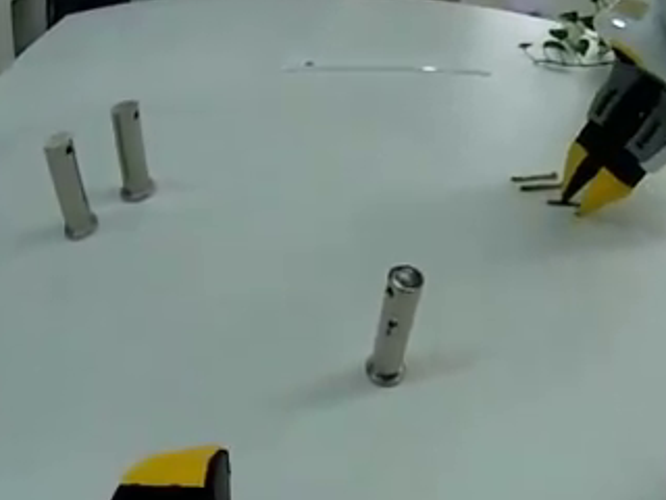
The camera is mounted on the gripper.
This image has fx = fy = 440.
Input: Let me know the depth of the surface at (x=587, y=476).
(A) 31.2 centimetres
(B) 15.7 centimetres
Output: B
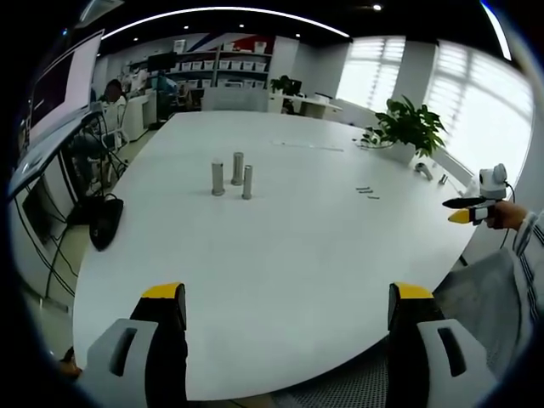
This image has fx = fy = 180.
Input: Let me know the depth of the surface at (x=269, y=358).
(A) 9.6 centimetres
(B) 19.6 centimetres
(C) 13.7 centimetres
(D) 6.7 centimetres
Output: C
